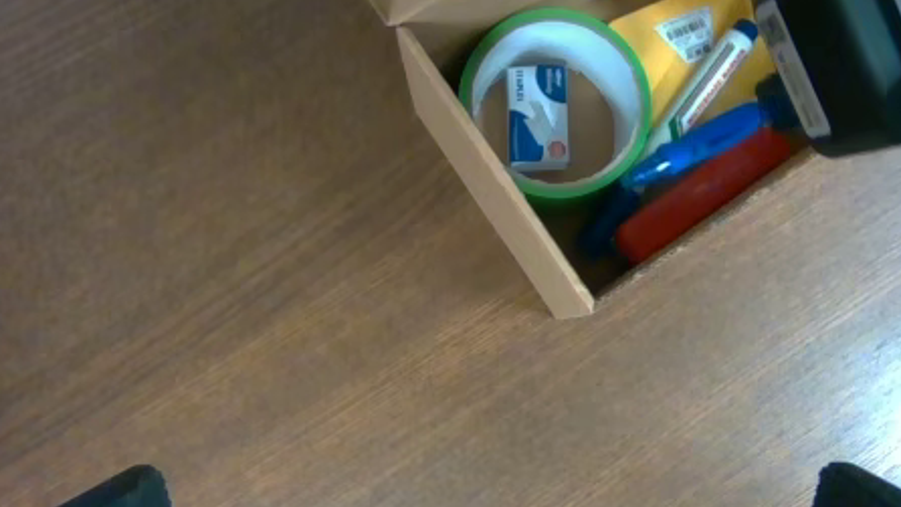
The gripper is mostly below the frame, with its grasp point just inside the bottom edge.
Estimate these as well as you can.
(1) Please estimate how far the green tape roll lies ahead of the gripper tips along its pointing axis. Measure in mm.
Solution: 260 millimeters.
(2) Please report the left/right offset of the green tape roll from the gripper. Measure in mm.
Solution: Right by 24 millimeters.
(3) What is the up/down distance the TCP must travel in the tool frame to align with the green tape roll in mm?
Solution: Up by 34 millimeters.
